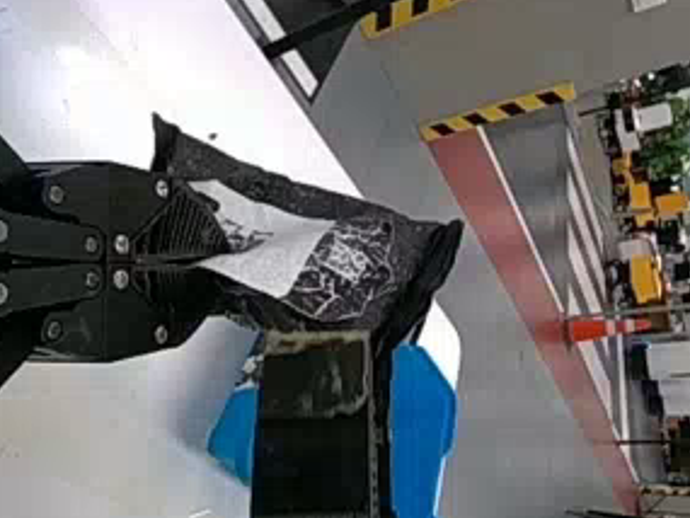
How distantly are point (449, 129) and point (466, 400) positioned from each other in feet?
4.713

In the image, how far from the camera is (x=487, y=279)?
10.901 feet

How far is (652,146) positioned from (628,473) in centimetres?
421.2

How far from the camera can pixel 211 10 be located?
20.84 inches

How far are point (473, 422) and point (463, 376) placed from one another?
0.850 feet

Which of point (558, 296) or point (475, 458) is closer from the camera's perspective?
point (475, 458)

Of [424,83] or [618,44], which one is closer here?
[618,44]

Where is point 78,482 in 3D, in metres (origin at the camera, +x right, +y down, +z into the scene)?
(-0.175, 0.149, 0.360)

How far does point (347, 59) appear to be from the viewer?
2269 mm

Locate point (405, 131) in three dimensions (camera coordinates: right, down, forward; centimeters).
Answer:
(31.0, -64.3, 263.4)

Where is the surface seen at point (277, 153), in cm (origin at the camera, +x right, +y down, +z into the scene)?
(-7.2, -11.4, 57.7)

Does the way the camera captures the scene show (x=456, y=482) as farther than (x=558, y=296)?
No

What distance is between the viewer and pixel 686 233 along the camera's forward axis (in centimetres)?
617.5

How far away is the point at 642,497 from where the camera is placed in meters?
6.220

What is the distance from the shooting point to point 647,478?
628.0 centimetres

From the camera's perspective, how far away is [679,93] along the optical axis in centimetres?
591.3

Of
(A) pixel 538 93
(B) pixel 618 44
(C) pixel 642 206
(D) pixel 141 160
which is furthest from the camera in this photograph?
(C) pixel 642 206

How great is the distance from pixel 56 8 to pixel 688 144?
7.256 metres

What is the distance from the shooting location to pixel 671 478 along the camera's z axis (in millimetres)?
6238

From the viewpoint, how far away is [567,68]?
88.96 inches

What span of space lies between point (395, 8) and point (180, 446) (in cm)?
232.6

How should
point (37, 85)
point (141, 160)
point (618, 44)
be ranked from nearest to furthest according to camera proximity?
point (37, 85), point (141, 160), point (618, 44)

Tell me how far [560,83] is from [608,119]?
4732 mm
